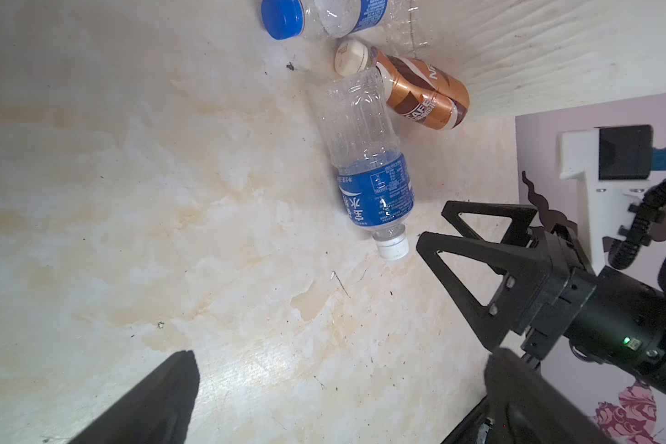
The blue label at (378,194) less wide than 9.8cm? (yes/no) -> Yes.
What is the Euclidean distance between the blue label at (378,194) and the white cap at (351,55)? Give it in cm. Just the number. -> 12.2
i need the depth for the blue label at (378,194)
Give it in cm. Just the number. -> 26.2
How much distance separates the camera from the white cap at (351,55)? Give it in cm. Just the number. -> 28.0
